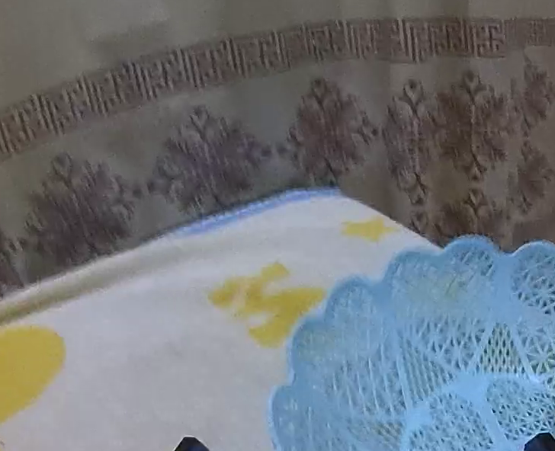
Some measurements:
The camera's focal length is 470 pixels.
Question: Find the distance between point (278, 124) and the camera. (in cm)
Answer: 55.7 centimetres.

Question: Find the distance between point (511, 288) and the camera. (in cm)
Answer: 25.8 centimetres.

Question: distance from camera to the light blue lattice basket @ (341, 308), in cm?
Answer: 24.5 centimetres.

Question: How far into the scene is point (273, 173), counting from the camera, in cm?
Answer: 58.2 centimetres.

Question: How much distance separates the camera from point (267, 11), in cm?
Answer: 49.6 centimetres.

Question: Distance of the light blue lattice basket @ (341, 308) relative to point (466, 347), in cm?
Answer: 8.3 centimetres.

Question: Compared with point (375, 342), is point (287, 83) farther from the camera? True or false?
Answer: True.

